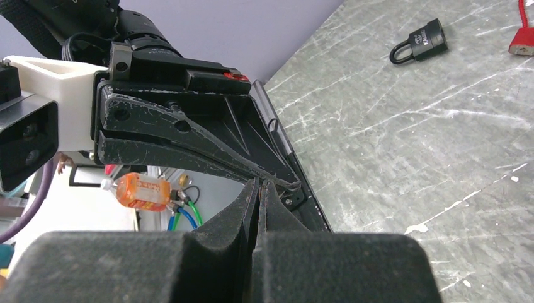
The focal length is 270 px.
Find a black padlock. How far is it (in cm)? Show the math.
Position in the image: (427, 42)
Edge pixels: (411, 33), (424, 59)
Span in the image = sqrt((424 - 411)^2 + (59 - 33)^2) = 29 px
True span: about 5.2 cm
Depth = focal length * true span / span in the image = 270 * 5.2 / 29 = 48.4 cm
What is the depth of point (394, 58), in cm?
49.5
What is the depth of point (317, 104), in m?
0.599
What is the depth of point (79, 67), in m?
0.149
